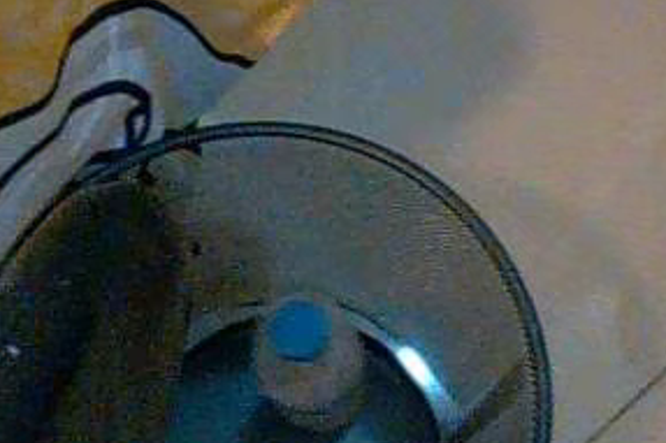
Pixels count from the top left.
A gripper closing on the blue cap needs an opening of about 3 cm.
